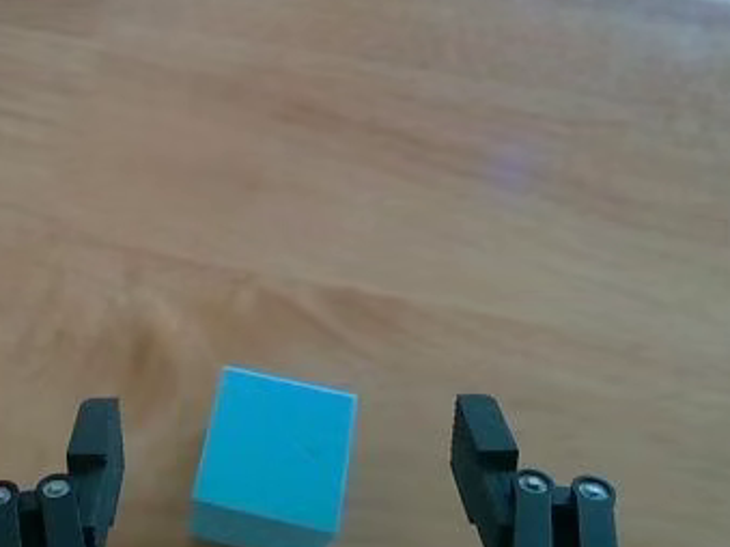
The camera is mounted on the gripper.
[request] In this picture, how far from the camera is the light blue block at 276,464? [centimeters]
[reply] 17.5 cm
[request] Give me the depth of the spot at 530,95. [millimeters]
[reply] 288 mm
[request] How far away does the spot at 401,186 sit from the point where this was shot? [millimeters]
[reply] 258 mm
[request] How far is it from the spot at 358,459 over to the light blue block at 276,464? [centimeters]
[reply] 4.2 cm
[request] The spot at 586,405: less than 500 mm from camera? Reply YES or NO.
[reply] YES
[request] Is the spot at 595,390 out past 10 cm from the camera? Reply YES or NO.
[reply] YES
